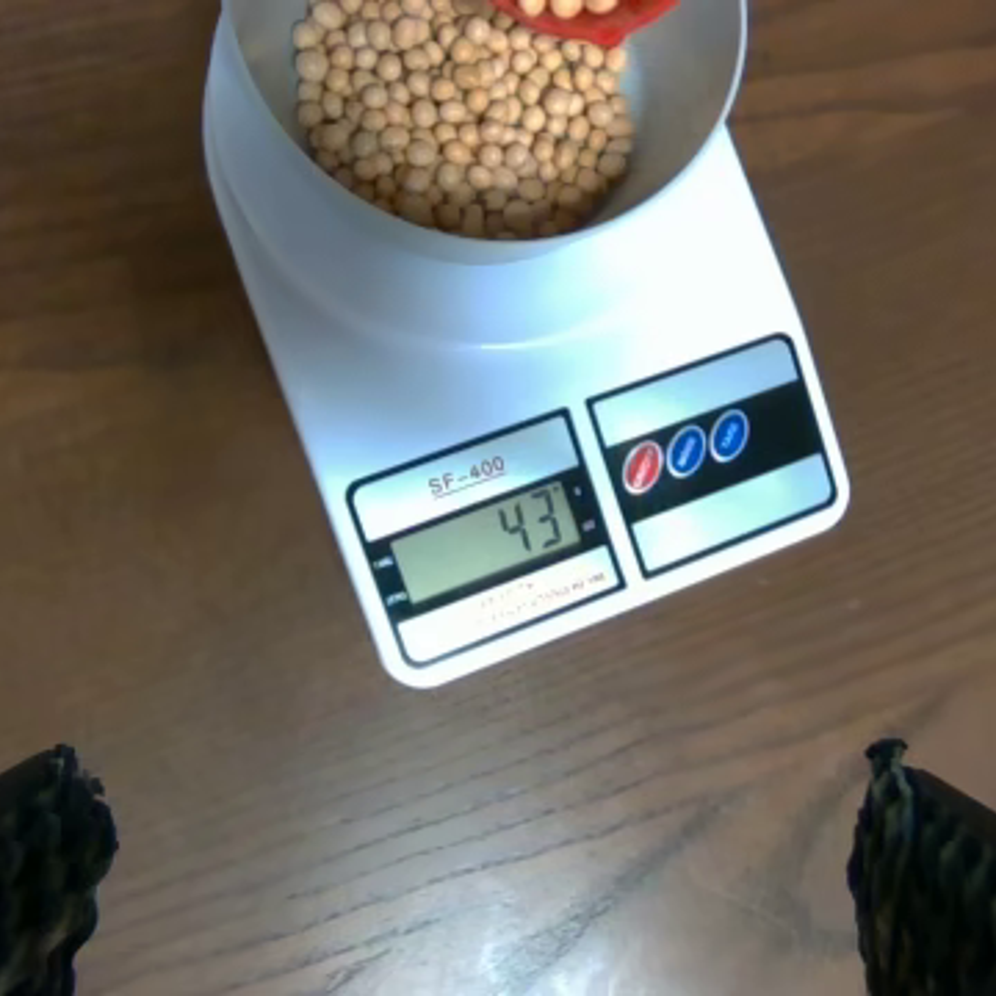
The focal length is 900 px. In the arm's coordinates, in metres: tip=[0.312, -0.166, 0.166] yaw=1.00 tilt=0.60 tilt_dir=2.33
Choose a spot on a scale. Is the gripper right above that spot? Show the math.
Scale: pixel (557, 405)
Spot straight below the gripper: (387, 686)
Offset right in the image ≈ 0.045 m
Offset up in the image ≈ 0.081 m
Image right, in the arm's axes = (cos(yaw), sin(yaw)) = (cos(1.00), sin(1.00)) = (0.540, 0.841)
Image up, in the arm's axes = (-sin(yaw), cos(yaw)) = (-0.841, 0.540)
Move = offset right × image right + offset up × image up = 0.045 × (0.540, 0.841) + 0.081 × (-0.841, 0.540) = (-0.044, 0.082) m
Target = tip + move = (0.312, -0.166) + (-0.044, 0.082) = (0.268, -0.084) m
Length of the move = √((-0.044)² + 0.082²) = 0.093 m
Lined up (within 0.02 m)? 0.093 ≥ 0.02, so no
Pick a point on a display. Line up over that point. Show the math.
Display: pixel (515, 529)
Spot straight below the gripper: (387, 686)
Offset right in the image ≈ 0.034 m
Offset up in the image ≈ 0.045 m
Image right, in the arm's axes = (cos(yaw), sin(yaw)) = (cos(1.00), sin(1.00)) = (0.540, 0.841)
Image up, in the arm's axes = (-sin(yaw), cos(yaw)) = (-0.841, 0.540)
Move = offset right × image right + offset up × image up = 0.034 × (0.540, 0.841) + 0.045 × (-0.841, 0.540) = (-0.019, 0.053) m
Target = tip + move = (0.312, -0.166) + (-0.019, 0.053) = (0.293, -0.113) m
Length of the move = √((-0.019)² + 0.053²) = 0.056 m
Already lined up (within 0.02 m)? 0.056 ≥ 0.02, so no
